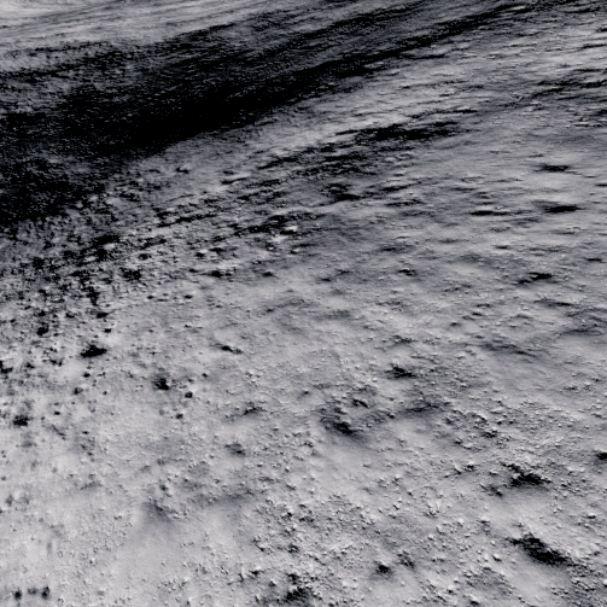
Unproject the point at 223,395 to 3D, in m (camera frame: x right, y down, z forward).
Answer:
(-2.11, 2.46, 10.40)

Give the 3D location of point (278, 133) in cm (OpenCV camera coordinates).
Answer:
(-190, -1319, 3009)

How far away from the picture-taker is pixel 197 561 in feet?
23.0

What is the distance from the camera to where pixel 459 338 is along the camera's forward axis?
9298mm

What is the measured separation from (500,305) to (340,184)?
38.9 feet

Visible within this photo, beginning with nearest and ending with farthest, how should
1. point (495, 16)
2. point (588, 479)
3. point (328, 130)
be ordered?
1. point (588, 479)
2. point (328, 130)
3. point (495, 16)

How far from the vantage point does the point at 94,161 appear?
41.4 m

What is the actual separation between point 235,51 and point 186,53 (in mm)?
11047

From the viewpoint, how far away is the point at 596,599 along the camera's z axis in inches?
196

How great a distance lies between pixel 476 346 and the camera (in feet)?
29.3

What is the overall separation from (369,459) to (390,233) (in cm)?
901

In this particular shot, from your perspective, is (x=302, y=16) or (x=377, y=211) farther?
(x=302, y=16)

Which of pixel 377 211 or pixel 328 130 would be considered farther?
pixel 328 130

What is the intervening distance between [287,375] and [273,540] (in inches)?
159

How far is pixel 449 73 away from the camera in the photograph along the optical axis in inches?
1043

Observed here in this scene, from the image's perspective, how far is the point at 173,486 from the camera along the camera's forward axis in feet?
28.0

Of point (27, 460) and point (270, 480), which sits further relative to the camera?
point (27, 460)

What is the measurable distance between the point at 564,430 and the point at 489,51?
29947mm

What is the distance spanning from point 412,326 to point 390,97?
902 inches

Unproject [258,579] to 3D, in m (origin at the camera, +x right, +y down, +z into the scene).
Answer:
(-0.73, 4.60, 6.43)

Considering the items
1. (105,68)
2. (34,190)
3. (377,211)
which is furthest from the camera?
(105,68)

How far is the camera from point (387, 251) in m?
13.4

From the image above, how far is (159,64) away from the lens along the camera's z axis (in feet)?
189
